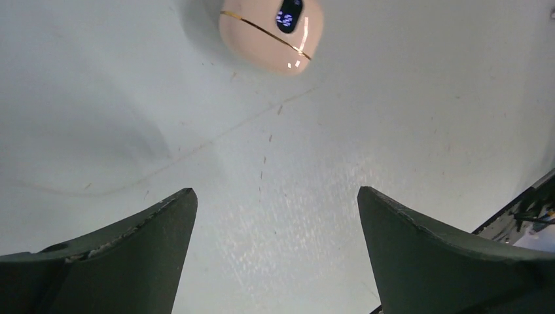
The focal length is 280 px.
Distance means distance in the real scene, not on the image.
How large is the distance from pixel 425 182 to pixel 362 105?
142 millimetres

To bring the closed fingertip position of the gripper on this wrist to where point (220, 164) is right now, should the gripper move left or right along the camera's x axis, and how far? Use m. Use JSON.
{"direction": "left", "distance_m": 0.035}

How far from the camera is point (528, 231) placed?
1.740 ft

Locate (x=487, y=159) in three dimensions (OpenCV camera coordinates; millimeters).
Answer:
(260, 2, 350)

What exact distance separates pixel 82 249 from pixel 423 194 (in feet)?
1.037

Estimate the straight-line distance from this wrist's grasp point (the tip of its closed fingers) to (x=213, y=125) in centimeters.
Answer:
5.5

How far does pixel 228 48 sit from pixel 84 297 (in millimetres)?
121

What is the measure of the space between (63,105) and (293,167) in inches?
5.42

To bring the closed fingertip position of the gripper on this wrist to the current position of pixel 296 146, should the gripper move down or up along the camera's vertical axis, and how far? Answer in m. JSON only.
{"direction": "up", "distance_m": 0.027}

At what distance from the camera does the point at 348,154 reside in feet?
0.747

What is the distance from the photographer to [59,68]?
4.81 inches

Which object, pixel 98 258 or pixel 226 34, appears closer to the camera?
pixel 98 258

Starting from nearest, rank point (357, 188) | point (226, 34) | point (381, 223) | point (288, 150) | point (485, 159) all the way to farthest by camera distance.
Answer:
point (381, 223) < point (226, 34) < point (288, 150) < point (357, 188) < point (485, 159)

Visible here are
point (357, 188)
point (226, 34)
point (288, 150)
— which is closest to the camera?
point (226, 34)

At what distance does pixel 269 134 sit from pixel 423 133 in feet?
0.534

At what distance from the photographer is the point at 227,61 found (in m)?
0.155

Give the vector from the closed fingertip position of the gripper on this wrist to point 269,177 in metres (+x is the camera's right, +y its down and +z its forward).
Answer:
(-0.006, -0.005, 0.050)

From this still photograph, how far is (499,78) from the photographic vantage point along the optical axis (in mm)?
294

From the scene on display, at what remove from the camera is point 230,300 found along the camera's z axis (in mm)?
227

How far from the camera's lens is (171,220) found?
0.381 feet

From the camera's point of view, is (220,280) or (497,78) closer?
(220,280)

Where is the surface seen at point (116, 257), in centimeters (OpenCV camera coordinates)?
(-4.6, 2.8, 7.9)

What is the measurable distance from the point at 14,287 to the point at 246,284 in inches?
7.71

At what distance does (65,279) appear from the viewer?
6.0cm

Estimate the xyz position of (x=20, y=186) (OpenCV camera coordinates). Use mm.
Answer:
(-122, 14, 131)

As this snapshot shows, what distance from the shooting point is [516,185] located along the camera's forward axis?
1.419ft

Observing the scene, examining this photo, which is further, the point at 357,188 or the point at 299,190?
the point at 357,188
